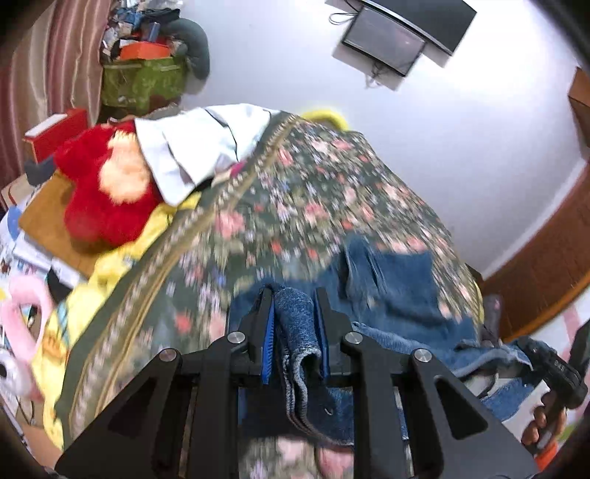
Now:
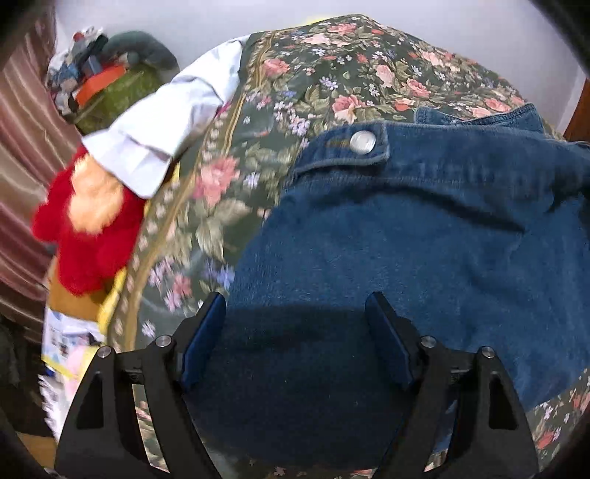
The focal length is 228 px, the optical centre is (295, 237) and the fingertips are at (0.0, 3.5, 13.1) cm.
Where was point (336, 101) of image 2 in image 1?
[309, 204]
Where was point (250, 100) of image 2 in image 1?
[259, 176]
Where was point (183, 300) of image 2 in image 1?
[197, 284]
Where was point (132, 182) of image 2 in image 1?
[162, 184]
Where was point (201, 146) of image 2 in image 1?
[219, 191]
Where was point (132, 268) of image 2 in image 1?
[163, 251]
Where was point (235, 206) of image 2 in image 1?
[238, 246]
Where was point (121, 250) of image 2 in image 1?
[129, 227]
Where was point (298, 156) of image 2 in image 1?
[279, 235]
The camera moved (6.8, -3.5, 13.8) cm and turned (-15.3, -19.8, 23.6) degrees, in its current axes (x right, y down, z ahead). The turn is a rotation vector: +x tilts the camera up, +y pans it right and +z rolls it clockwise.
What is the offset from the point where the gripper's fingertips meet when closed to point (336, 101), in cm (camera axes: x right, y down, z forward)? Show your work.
Same point in image 1: (309, 204)
Lens distortion: too large to triangulate
Depth: about 27.0 cm
Right of the camera: about 5.7 cm
Down from the camera: about -18.9 cm
From the fingertips = (right, down, depth) - fingertips = (5.7, -18.9, 27.0) - (0.0, 3.5, 13.1) = (5.7, -22.4, 13.9) cm
Would closing now pinch that exact spot? no
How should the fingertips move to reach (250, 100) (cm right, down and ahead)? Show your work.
Same point in image 1: (259, 176)
Lens distortion: too large to triangulate
Depth: about 26.7 cm
Right of the camera: about -6.2 cm
Down from the camera: about -18.8 cm
From the fingertips = (right, down, depth) - fingertips = (-6.2, -18.8, 26.7) - (0.0, 3.5, 13.1) = (-6.2, -22.3, 13.6) cm
Would closing now pinch that exact spot? no
